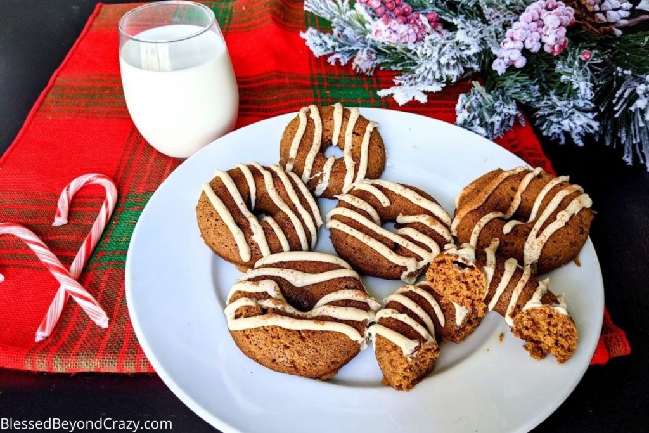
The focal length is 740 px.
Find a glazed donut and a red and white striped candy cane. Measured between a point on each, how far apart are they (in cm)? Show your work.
Glazed donut: at (300, 314), depth ≈ 38.6 cm
Red and white striped candy cane: at (86, 242), depth ≈ 44.8 cm
Difference in the image plane ≈ 13.6 cm
Depth difference = 44.8 - 38.6 = 6.2 cm
Straight-line distance = √(difference in the image plane² + depth difference²) = √(13.6² + 6.2²) = 14.9 cm
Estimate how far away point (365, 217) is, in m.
0.436
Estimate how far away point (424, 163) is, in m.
0.496
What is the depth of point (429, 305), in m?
0.390
